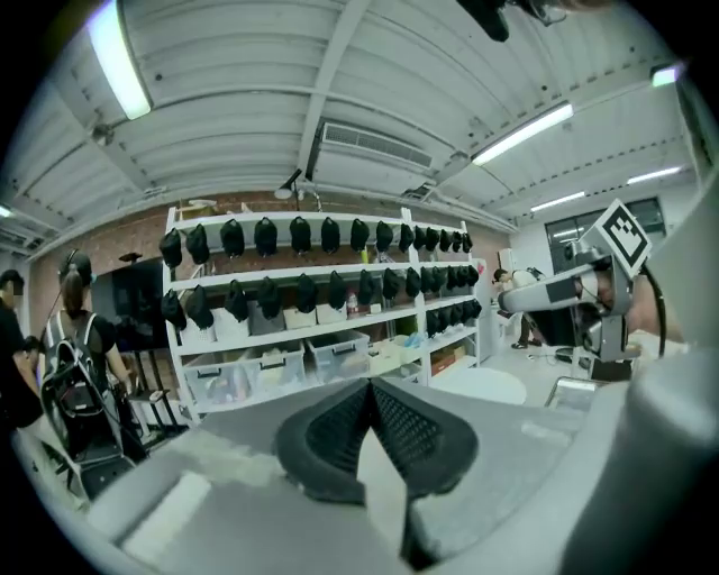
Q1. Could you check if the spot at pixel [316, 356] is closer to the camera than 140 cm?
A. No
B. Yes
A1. B.

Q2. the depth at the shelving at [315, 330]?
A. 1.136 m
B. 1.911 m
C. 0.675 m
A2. A.

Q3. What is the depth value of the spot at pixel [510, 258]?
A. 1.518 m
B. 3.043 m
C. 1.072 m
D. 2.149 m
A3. B.

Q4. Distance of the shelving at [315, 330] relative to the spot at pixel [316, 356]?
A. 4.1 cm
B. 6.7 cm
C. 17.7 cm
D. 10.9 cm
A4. C.

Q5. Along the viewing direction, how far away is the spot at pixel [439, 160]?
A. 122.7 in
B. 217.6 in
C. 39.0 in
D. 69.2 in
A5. D.

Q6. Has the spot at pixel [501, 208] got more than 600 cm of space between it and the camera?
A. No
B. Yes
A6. A.

